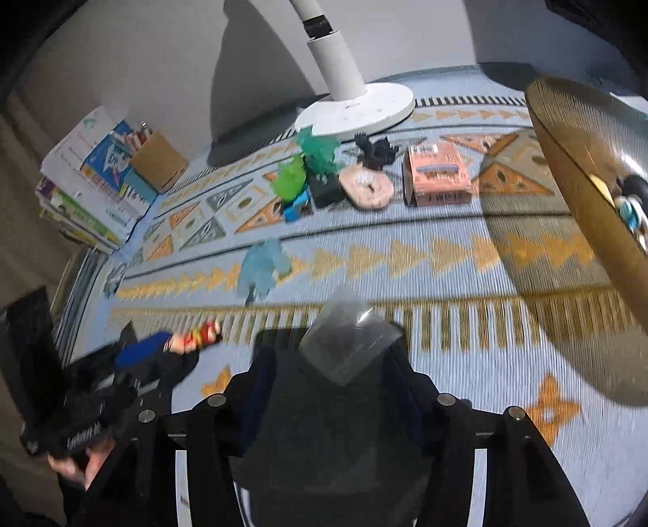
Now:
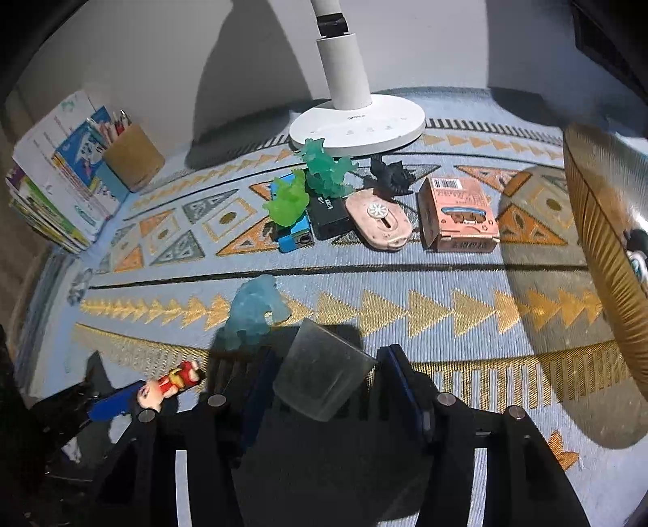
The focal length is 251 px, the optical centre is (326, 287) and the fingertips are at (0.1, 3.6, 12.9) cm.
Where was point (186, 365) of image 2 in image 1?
[206, 325]
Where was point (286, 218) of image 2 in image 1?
[288, 194]
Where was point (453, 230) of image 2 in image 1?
[426, 185]
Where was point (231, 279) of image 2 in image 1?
[246, 249]
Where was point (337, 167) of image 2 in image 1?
[325, 147]
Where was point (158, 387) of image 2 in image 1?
[181, 342]
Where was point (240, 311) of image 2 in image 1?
[248, 272]
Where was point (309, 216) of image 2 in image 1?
[310, 191]
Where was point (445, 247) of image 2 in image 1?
[423, 201]
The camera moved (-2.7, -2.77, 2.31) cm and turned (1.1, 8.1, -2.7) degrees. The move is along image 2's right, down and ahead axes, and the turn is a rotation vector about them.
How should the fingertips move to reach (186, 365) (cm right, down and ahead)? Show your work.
Same point in image 1: (206, 325)
Lens distortion: too large to triangulate
Estimated depth ≈ 13.6 cm
Right of the camera ≈ -8.9 cm
Down from the camera ≈ 4.9 cm
From the fingertips = (right, down, depth) - fingertips = (-8.9, 4.9, 13.6) - (0.1, 3.6, 12.9) = (-9.0, 1.3, 0.7) cm
Is that point where the fingertips would close? no
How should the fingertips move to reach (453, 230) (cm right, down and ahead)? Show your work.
Same point in image 1: (426, 185)
Lens distortion: significant, but it mostly cancels in the depth
Without the rotation = (426, 185) rotated by (-1.1, -8.1, 2.7) degrees = (391, 199)
Shift in x = 391 - 453 = -62 px
Pixels from centre = 391 - 326 = 65 px
Depth = (focal length × move right - pixels from centre × move ahead) / shift = (251 × (-2.7) - 65 × 2.31) / (-62) = (-677.7 - 150.15) / (-62) = -827.85 / (-62) = 13.4 cm
Right of the camera ≈ 7.7 cm
Down from the camera ≈ -3.5 cm
From the fingertips = (right, down, depth) - fingertips = (7.7, -3.5, 13.4) - (0.1, 3.6, 12.9) = (7.6, -7.1, 0.5) cm
Is that point where the fingertips would close? no
